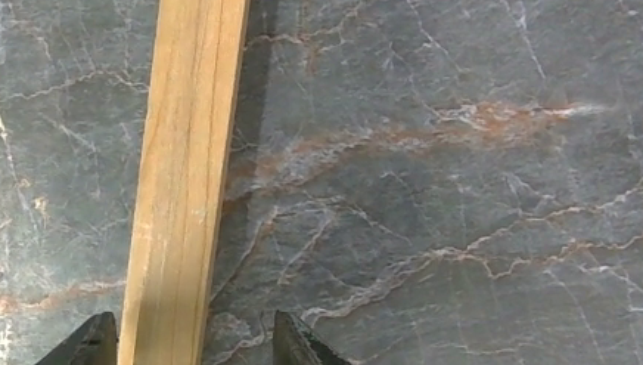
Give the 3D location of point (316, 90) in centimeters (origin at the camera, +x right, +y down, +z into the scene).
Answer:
(-0.2, -2.2, 16.0)

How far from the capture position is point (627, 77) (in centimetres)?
16.6

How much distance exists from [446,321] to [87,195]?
0.314ft

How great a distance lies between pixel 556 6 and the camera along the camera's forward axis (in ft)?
0.539

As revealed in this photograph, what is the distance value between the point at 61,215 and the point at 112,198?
0.014m

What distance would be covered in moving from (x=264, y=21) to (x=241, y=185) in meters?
0.040

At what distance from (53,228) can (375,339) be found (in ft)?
0.286

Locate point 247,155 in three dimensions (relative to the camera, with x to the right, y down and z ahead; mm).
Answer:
(-19, -7, 159)

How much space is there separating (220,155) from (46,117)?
0.047 meters

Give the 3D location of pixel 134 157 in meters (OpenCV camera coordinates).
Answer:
(-0.047, -0.007, 0.157)

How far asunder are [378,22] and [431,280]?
6.3 cm

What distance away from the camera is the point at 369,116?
162mm

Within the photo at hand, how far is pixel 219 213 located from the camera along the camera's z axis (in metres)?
0.155

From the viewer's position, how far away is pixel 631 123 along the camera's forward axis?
166 mm

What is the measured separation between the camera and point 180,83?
15.4 cm

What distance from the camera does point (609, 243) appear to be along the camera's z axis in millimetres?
166

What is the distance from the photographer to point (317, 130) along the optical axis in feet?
0.527

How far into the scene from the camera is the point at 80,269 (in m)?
0.157
